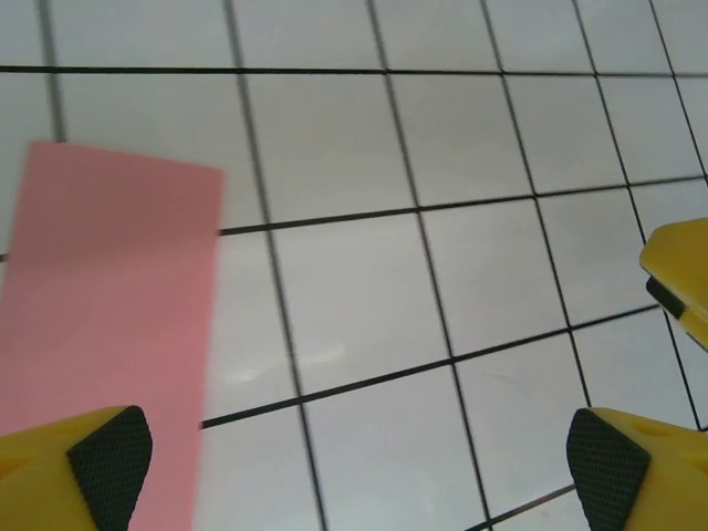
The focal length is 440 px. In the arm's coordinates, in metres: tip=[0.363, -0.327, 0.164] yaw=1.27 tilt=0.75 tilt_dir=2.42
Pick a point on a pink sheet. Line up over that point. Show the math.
Pink sheet: at (106, 299)
Where the gripper would land: (254, 389)
Error right in the picture ≈ -0.076 m
Error up in the picture ≈ 0.046 m
Picture right, in the arm's axes = (cos(yaw), sin(yaw)) = (cos(1.27), sin(1.27)) = (0.296, 0.955)
Picture up, in the arm's axes = (-sin(yaw), cos(yaw)) = (-0.955, 0.296)
Move = error right * picture right + error up * picture up = -0.076 * (0.296, 0.955) + 0.046 * (-0.955, 0.296) = (-0.066, -0.059) m
Goal = tip + move = (0.363, -0.327) + (-0.066, -0.059) = (0.297, -0.386) m
Length of the move = sqrt((-0.066)^2 + (-0.059)^2) = 0.089 m
Lined up before moving (within 0.02 m)? 0.089 >= 0.02, so no
